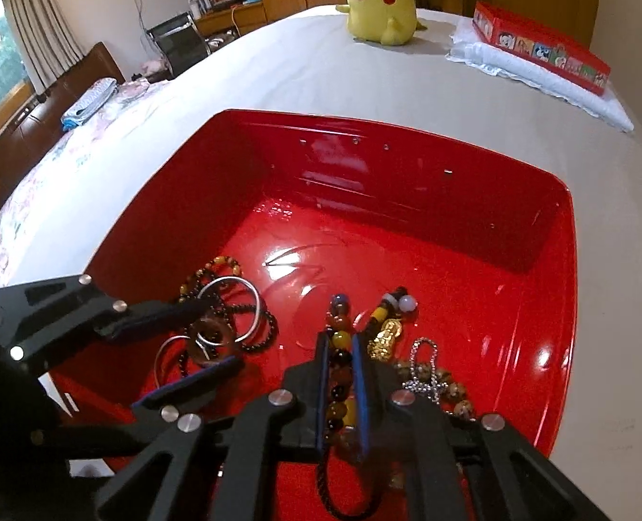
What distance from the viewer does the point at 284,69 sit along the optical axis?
38.3cm

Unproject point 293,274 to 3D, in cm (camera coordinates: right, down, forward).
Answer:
(-1.8, 0.9, 19.3)

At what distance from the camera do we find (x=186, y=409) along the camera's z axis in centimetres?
10.5

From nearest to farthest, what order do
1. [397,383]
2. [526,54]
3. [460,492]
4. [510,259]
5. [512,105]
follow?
1. [460,492]
2. [397,383]
3. [510,259]
4. [512,105]
5. [526,54]

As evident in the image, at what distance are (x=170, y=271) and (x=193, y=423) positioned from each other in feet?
0.52

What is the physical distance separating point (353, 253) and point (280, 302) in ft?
0.19

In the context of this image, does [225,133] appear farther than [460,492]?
Yes

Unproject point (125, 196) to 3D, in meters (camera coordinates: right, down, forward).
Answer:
(-0.231, -0.077, 0.283)

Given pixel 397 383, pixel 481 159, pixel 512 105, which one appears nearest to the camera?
pixel 397 383

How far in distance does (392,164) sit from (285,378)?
0.14 m

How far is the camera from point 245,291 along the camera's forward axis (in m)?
0.19

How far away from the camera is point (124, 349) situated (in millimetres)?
163

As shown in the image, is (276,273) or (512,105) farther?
(512,105)

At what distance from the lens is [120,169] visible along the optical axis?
0.32 meters

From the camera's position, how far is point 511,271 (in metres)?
0.17

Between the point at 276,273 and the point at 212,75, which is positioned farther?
the point at 212,75

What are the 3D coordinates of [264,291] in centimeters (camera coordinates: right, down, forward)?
(-3.7, 2.0, 18.9)

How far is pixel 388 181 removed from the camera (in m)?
0.19

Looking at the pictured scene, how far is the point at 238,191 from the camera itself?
23.4cm

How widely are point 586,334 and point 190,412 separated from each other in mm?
237

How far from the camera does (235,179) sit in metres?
0.23

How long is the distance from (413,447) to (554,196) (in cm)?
14.7

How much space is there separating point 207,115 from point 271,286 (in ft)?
0.94
